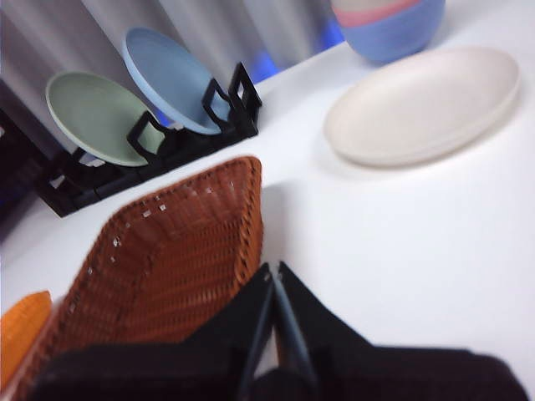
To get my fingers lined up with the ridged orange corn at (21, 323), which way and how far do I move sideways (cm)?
25.3 centimeters left
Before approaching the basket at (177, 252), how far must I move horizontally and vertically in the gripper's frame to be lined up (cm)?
11.1 centimeters left and 14.2 centimeters down
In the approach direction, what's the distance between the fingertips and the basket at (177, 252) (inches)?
approximately 10.9 inches
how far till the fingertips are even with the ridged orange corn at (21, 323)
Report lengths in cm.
approximately 20.2 centimeters
